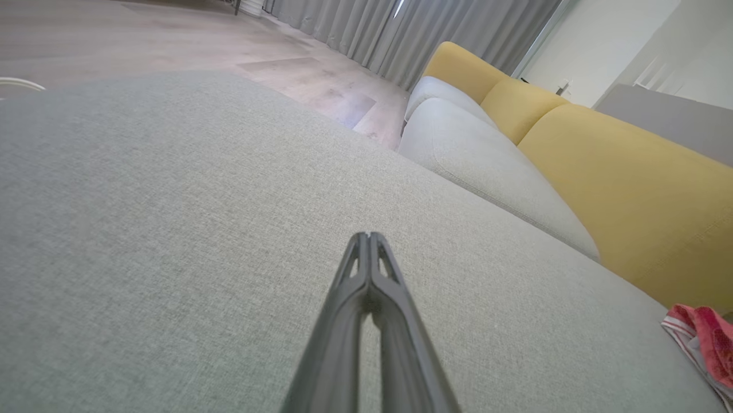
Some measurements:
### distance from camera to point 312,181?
27.0 centimeters or so.

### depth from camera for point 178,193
Roughly 19.5 centimeters.

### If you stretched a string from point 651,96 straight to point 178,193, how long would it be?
About 189.7 centimeters apart.

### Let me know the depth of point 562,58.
Depth: 219.4 centimeters.

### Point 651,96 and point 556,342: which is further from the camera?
Point 651,96 is deeper.

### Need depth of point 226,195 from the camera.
Roughly 21.0 centimeters.

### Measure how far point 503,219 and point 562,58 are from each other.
260.0 centimeters

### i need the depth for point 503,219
I'd say 41.9 centimeters.

